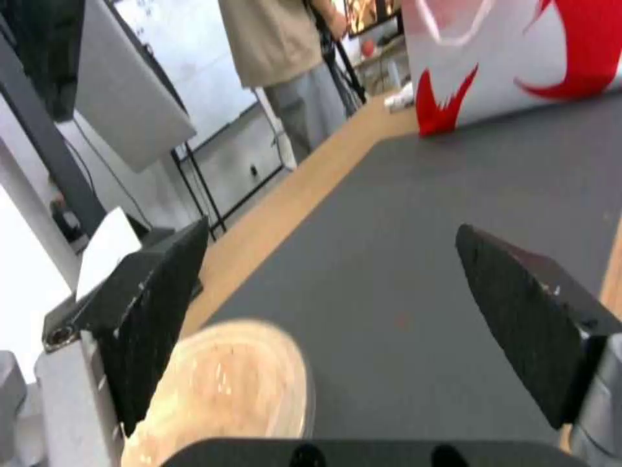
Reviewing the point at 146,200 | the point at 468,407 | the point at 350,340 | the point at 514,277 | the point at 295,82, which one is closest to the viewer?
the point at 514,277

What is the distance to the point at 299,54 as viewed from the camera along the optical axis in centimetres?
137.0

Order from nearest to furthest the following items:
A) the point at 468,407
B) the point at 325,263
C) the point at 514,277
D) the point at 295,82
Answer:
1. the point at 514,277
2. the point at 468,407
3. the point at 325,263
4. the point at 295,82

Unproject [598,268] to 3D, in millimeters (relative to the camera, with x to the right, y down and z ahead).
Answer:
(228, 21, 247)

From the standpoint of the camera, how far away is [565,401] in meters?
0.079

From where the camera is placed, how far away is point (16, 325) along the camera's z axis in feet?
1.784

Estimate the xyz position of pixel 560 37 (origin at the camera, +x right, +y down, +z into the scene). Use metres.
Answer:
(0.301, -0.177, 0.377)

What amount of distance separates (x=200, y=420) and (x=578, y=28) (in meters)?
0.519

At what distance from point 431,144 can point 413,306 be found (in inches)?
12.04

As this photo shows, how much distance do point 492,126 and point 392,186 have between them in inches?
6.40

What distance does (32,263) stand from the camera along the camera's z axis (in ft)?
1.821

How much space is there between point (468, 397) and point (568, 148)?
275mm

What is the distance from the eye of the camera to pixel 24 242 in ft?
1.801

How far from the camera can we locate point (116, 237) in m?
0.532

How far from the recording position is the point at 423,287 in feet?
1.076

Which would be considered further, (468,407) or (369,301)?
(369,301)

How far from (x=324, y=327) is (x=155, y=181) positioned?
2946 millimetres

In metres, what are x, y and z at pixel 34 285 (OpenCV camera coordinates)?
(-0.492, 0.068, 0.557)

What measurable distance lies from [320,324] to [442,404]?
0.525 feet

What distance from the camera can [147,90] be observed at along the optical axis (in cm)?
149.3

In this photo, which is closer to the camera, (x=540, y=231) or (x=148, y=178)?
(x=540, y=231)

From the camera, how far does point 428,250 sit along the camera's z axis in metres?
0.362

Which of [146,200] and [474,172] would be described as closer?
[474,172]
